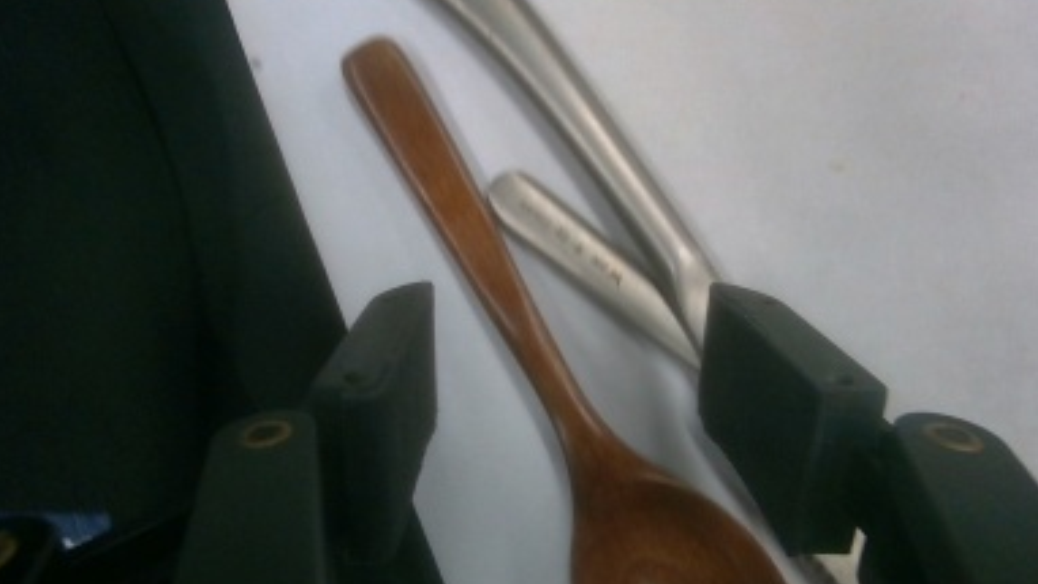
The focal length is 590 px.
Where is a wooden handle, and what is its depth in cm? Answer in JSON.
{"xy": [381, 77], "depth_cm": 14.5}
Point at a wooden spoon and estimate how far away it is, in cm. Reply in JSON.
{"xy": [667, 558], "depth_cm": 11.6}
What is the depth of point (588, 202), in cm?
14.1
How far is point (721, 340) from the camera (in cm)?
9.2
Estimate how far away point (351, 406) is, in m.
0.069
